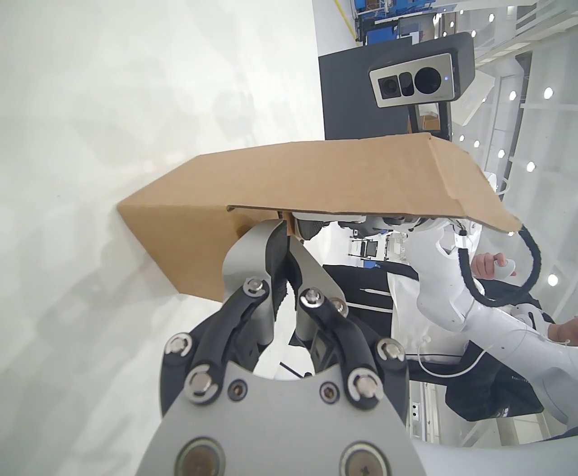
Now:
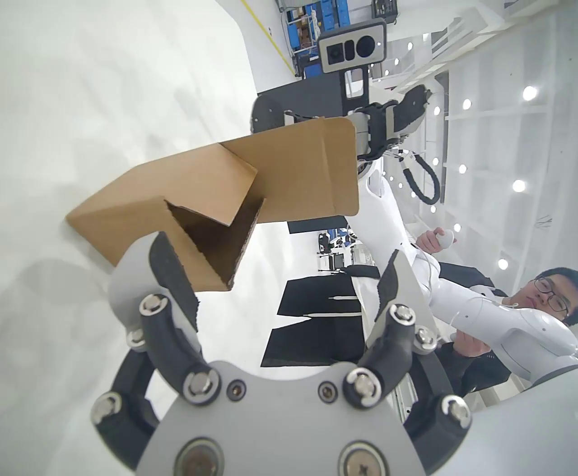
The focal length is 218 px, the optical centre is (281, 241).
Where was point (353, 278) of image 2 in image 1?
[389, 274]
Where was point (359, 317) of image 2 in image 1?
[390, 314]
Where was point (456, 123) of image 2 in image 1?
[532, 113]
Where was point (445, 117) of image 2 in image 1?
[521, 104]
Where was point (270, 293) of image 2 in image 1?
hidden
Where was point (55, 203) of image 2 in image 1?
[104, 189]
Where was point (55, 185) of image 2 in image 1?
[104, 167]
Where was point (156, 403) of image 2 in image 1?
hidden
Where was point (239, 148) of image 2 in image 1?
moved
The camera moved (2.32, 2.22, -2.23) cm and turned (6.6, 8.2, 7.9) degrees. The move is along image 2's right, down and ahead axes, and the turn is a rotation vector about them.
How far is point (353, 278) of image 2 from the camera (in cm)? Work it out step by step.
In image 1: (389, 274)
Lens distortion: small
With the camera's turn undone = (389, 274) rotated by (-6.6, -8.2, -7.9) degrees = (359, 285)
Disparity in y = 285 - 278 = 7 px, too small to triangulate
Depth ≈ 89.8 cm
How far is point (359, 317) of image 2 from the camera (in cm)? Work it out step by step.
In image 1: (390, 314)
Lens distortion: small
With the camera's turn undone = (390, 314) rotated by (-6.6, -8.2, -7.9) degrees = (367, 324)
Disparity in x = 367 - 359 = 8 px, too small to triangulate
Depth ≈ 78.6 cm
